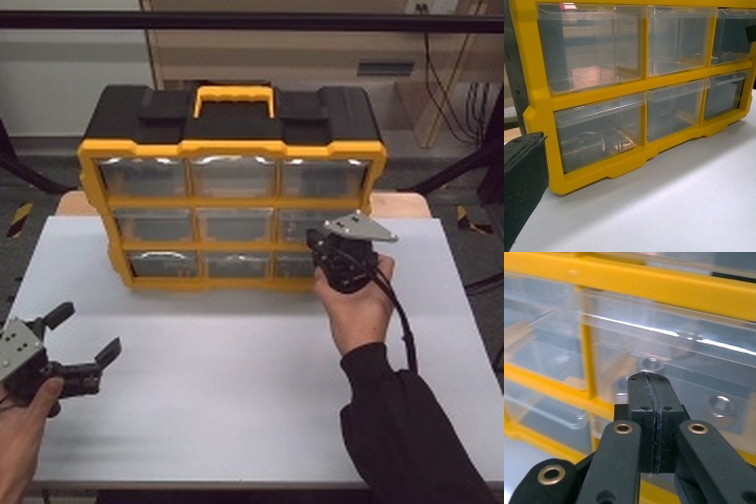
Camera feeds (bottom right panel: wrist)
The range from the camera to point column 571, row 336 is 14.4 cm.
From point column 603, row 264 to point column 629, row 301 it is 2.0 cm.
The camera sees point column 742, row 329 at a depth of 9.3 cm.
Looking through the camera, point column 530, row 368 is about 18.4 cm away.
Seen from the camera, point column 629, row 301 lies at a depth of 10.8 cm.
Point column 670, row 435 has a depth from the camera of 8.3 cm.
